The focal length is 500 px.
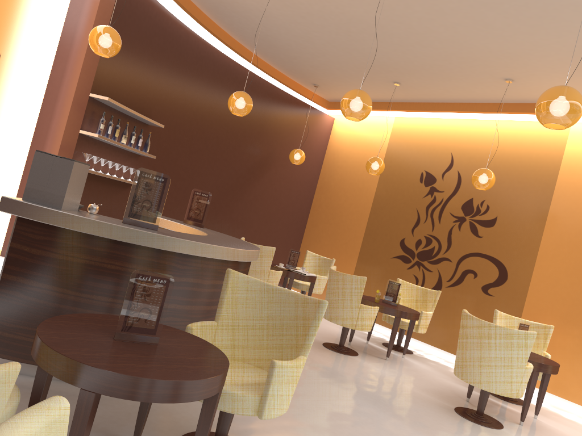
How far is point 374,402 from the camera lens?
4.69 metres

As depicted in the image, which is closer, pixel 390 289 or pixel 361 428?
pixel 361 428

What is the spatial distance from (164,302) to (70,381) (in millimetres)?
577

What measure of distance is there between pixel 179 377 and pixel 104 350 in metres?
0.35

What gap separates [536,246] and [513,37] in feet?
10.4

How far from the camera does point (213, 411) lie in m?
2.26

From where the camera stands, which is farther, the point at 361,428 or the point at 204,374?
the point at 361,428

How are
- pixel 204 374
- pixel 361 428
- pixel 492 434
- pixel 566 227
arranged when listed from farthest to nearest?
pixel 566 227
pixel 492 434
pixel 361 428
pixel 204 374

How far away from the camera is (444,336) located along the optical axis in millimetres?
7982

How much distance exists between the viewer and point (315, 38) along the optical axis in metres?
7.05

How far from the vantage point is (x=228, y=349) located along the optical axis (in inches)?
127

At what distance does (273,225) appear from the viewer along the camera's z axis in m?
9.91

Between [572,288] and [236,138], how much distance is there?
5663 mm

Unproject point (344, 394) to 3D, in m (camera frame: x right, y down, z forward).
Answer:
(0.50, 1.64, 4.67)

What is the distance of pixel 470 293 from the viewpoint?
782cm

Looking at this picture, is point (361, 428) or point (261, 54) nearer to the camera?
point (361, 428)

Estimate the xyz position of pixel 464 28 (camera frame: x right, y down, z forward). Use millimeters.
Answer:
(1923, -2106, 5601)

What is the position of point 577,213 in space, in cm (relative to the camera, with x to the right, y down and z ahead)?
(397, -7, 700)

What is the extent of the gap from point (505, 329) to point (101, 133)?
490cm

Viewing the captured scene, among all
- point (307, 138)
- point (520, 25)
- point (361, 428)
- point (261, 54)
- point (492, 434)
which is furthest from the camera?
point (307, 138)

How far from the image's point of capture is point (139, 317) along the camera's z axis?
235 cm

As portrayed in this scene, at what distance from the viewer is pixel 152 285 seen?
2.36 metres

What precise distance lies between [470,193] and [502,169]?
1.97 ft
